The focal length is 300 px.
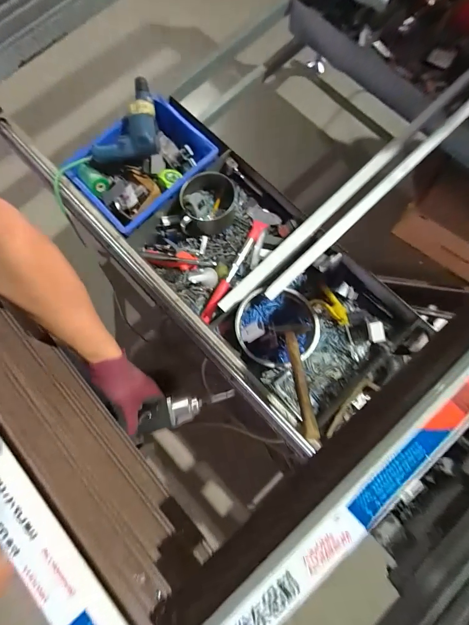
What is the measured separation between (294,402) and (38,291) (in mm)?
620

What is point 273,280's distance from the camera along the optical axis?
0.789m

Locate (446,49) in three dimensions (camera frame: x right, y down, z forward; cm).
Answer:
(64.5, -79.7, 92.4)

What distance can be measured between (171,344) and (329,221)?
0.794 metres

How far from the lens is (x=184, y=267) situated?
2.771 ft

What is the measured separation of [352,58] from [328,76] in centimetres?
78.1

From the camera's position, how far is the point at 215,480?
1227 millimetres

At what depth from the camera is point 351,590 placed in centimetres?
112.0

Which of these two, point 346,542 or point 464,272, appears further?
point 464,272

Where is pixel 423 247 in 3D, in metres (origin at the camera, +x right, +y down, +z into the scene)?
(0.801, -0.273, 1.289)

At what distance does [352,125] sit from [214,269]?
1338 mm

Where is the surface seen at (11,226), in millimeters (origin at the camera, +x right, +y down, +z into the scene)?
(-261, -100, 356)

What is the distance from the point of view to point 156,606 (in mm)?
286

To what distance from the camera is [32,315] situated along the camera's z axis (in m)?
0.409

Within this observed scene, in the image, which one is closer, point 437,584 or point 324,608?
point 437,584

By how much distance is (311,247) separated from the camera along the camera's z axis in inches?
30.78

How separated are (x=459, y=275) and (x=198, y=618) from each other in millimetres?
1438

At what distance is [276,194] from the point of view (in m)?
0.868

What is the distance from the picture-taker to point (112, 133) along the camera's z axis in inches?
32.25

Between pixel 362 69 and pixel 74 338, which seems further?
pixel 362 69

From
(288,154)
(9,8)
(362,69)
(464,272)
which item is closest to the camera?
(9,8)

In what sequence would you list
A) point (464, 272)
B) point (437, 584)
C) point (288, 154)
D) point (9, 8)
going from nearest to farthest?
1. point (437, 584)
2. point (9, 8)
3. point (464, 272)
4. point (288, 154)

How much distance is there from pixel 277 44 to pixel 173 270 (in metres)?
0.904
